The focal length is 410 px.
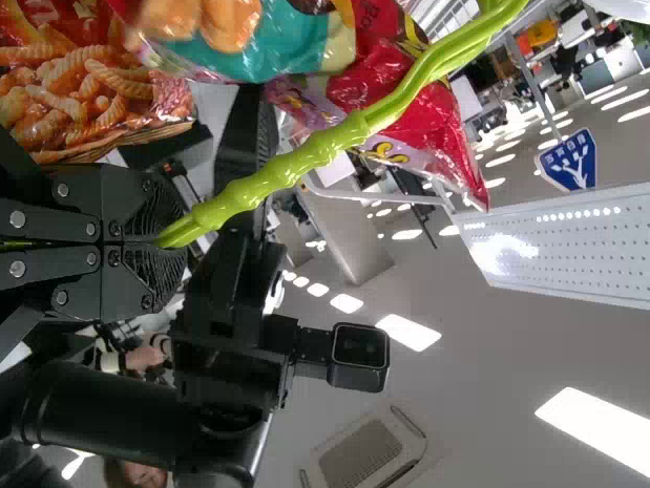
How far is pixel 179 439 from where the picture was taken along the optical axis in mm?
290

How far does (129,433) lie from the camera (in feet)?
0.966

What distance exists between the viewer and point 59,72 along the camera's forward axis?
0.199 m

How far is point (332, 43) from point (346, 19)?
12mm

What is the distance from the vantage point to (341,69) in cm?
18.7

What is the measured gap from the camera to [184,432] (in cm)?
29.1

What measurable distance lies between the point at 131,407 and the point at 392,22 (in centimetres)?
30.6

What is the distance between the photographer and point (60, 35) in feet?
0.661

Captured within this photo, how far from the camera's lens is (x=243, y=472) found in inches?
10.36

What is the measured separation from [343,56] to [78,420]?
0.309 meters

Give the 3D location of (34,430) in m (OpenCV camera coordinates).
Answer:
(-0.213, 0.137, 0.300)

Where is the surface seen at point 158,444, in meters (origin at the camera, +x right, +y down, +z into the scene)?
(-0.118, 0.142, 0.291)

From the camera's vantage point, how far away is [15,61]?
195 millimetres

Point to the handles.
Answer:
[336, 136]
